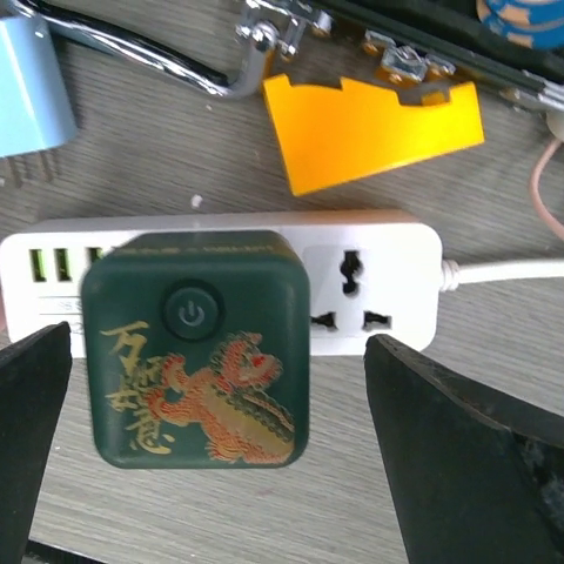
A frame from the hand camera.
Question: Tap the white power strip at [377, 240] on its side nearest the dark green cube plug. Does it scoot right or left as the camera sees it?
Answer: right

Question: Moving sideways, through which edge could the white power strip leave the frame only after the longer trip: right or left?
Answer: left

Question: If the arm adds an item to the left end of the row formed by the orange block at [353, 135] and the dark green cube plug, which one does it go next to, the orange block at [353, 135] or the dark green cube plug?
Answer: the dark green cube plug

Question: Were the two exactly the same model, which would appear bigger in this gripper's view, the white power strip or the dark green cube plug?
Answer: the dark green cube plug

Question: Comparing closeness to the camera, which of these claims is a mistake: the dark green cube plug is nearer or the white power strip is nearer?
Answer: the white power strip is nearer

